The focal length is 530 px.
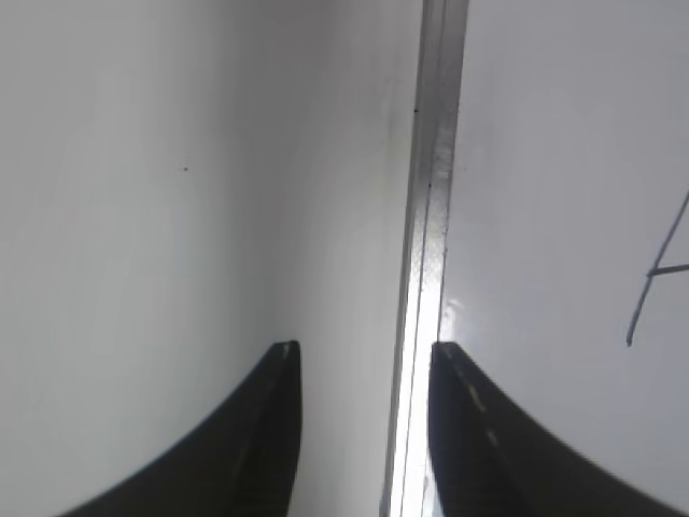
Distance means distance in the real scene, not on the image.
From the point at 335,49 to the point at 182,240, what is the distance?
0.397 ft

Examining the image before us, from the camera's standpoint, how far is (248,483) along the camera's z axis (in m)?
0.07

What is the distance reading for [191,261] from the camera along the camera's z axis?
0.884 feet

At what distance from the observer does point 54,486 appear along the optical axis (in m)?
0.29

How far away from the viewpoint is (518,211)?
0.26m

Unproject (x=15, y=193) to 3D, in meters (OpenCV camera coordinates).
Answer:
(-0.166, -0.024, 0.270)

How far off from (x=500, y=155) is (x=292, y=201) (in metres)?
0.10

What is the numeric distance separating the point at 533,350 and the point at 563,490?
0.21 metres

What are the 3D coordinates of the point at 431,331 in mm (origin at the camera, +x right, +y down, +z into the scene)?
(43, 45, 265)

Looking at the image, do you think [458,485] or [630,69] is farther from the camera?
[630,69]

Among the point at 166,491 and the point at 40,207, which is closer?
the point at 166,491

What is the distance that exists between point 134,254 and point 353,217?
113mm

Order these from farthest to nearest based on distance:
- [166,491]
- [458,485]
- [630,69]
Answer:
1. [630,69]
2. [458,485]
3. [166,491]

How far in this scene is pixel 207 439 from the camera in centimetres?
7.9

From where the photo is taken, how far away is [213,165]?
0.865 ft

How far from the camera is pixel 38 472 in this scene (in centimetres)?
28.6

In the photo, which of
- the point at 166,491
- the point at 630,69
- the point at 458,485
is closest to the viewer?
the point at 166,491

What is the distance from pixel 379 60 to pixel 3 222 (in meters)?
0.20

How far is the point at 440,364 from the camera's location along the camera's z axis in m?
0.10

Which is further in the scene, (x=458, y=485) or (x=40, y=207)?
(x=40, y=207)

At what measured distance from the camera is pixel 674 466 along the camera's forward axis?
267 mm

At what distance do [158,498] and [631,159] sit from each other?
0.25 metres

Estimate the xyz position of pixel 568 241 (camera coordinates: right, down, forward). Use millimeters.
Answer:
(108, 0, 257)
